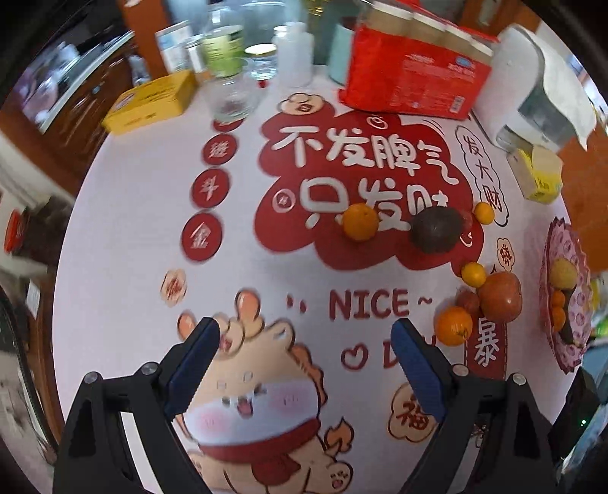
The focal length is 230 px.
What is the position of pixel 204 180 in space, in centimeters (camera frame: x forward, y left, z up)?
(27.8, 13.0, 10.2)

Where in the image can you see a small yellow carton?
(539, 174)

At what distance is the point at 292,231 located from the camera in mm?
261

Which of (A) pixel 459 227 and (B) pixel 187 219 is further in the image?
(B) pixel 187 219

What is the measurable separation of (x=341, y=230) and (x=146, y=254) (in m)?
0.244

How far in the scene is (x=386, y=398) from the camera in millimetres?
212

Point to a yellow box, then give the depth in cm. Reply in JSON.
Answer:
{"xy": [152, 102], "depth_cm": 27.6}

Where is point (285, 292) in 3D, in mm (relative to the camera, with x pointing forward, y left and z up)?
(243, 18, -36)

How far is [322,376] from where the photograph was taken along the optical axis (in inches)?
8.62

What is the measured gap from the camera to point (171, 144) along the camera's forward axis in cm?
29.8

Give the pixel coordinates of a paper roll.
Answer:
[532, 83]

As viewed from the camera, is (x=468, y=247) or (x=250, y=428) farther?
(x=468, y=247)

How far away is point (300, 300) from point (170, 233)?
0.179 m

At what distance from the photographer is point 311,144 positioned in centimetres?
29.8

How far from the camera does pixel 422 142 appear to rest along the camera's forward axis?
0.312m

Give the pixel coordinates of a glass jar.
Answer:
[232,95]

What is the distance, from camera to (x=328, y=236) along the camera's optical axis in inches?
10.27

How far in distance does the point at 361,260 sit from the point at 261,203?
0.134 metres

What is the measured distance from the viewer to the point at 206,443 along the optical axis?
18.9cm

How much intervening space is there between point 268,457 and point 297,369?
0.119 metres

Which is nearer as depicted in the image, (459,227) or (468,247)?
(459,227)

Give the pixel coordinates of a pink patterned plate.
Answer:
(547, 262)

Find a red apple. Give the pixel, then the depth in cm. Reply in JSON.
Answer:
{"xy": [499, 296], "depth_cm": 20.0}
